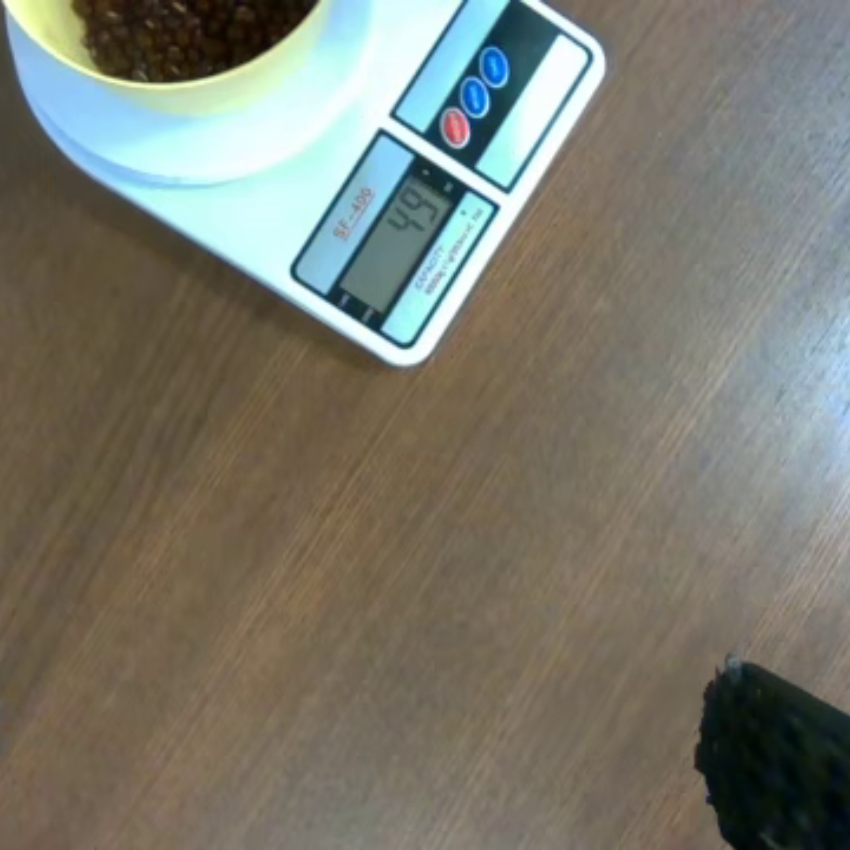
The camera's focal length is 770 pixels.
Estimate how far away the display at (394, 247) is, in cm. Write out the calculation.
Physical span ≈ 5.1 cm
Edges: (361, 299), (431, 190)
Span in the image = √((431 - 361)² + (299 - 190)²) = 130 px
Depth = focal length × physical span / span in the image = 770 × 5.1 / 130 = 30.2 cm
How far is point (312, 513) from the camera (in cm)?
30.6
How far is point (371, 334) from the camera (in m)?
0.294
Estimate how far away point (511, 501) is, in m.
0.304
